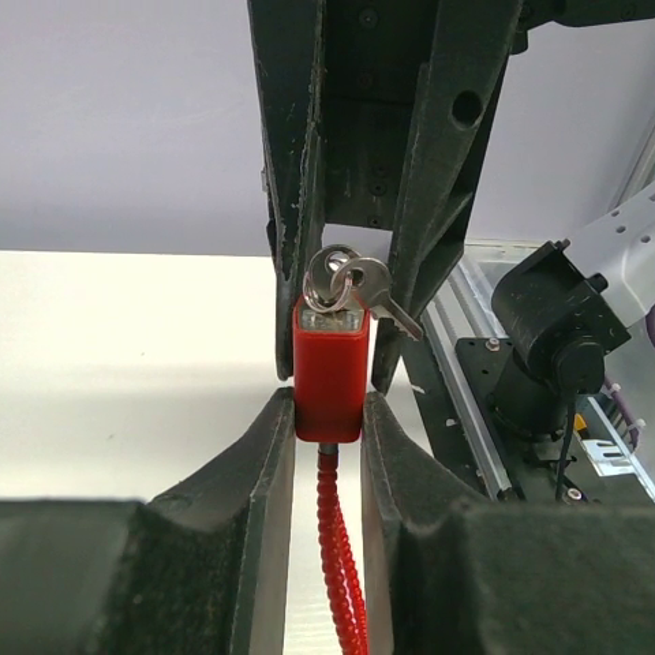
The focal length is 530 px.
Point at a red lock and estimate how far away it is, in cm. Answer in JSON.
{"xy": [332, 340], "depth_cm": 12.1}
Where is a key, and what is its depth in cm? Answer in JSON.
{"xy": [369, 273], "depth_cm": 12.9}
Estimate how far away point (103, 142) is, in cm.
57.2
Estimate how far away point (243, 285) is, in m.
0.574
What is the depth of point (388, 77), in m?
0.161
